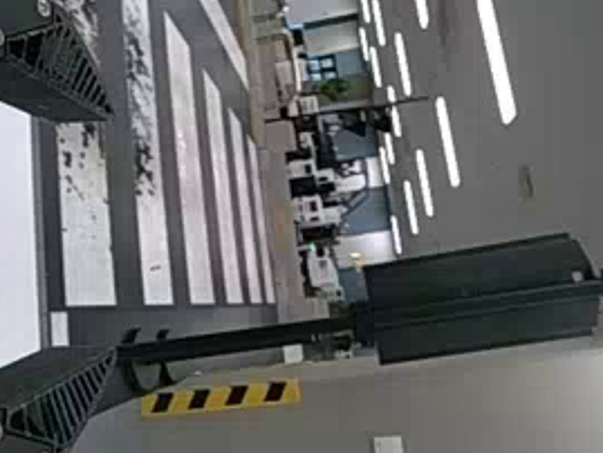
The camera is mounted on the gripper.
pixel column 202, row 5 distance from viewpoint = 4948 millimetres.
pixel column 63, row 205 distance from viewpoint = 1979 millimetres.
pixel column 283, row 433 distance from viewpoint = 2224 millimetres.
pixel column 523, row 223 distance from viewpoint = 4112 millimetres.
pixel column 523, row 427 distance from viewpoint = 2100 millimetres.
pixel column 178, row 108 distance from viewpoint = 3671 millimetres.
